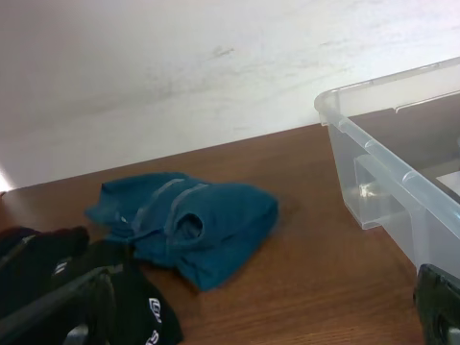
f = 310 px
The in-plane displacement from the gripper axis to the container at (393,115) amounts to 15 cm right and 3 cm down.
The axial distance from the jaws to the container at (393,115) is 29 cm.
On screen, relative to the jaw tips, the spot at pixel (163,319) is lower.
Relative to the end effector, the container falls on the right.
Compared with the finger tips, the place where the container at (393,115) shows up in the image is higher.
